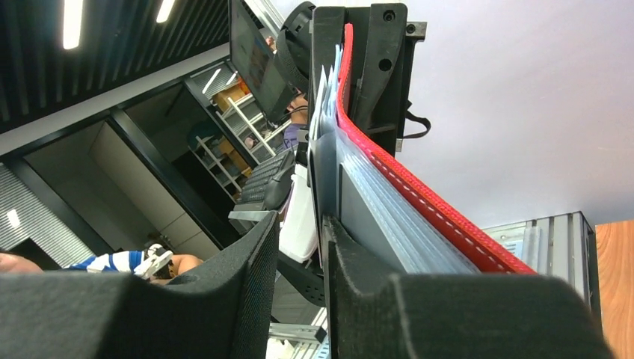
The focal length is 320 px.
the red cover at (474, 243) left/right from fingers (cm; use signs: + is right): 5
